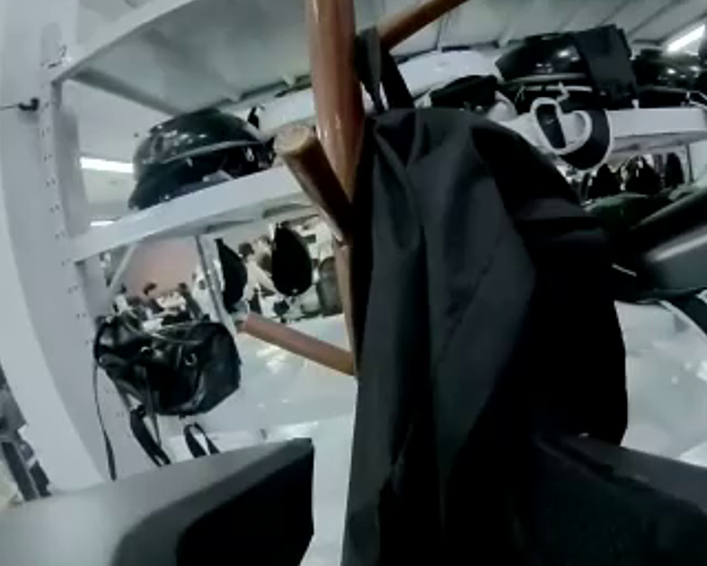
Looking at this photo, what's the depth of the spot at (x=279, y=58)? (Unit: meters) 0.880
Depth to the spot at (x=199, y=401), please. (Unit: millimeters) 690
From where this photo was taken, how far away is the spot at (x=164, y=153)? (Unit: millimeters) 621
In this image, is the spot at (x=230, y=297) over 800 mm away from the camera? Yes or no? Yes.
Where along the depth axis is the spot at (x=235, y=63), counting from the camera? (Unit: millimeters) 847
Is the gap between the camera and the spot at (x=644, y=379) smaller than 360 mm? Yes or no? No.
